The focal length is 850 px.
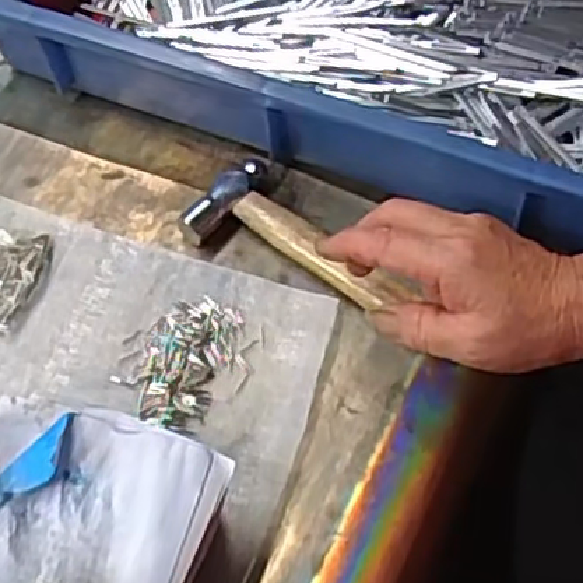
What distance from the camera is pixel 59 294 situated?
1.554 ft

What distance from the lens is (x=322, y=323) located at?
1.504 feet

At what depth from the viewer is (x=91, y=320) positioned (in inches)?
18.31

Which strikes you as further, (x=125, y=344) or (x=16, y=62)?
(x=16, y=62)

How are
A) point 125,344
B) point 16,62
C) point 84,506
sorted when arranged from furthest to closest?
point 16,62 → point 125,344 → point 84,506

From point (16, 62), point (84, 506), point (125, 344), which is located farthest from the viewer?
point (16, 62)

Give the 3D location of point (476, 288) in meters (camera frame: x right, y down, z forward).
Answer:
(0.081, -0.002, 0.372)

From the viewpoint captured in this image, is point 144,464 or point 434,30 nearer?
point 144,464

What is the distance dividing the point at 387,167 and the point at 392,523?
184 millimetres

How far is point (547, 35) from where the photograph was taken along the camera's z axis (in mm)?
487

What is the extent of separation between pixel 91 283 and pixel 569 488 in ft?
0.943

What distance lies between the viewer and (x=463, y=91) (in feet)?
1.573

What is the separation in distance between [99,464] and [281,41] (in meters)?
0.275

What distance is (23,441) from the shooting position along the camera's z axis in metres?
0.387

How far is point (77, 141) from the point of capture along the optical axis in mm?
522

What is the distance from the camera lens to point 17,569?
368 mm

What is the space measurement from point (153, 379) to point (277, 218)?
108 millimetres

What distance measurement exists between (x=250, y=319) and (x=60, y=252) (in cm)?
11.4

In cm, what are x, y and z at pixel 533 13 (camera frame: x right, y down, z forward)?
(14.7, -16.9, 49.1)

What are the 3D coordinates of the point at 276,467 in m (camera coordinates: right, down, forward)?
(-0.006, 0.080, 0.427)

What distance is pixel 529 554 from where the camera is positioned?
1.606ft

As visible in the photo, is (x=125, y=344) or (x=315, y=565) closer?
(x=315, y=565)
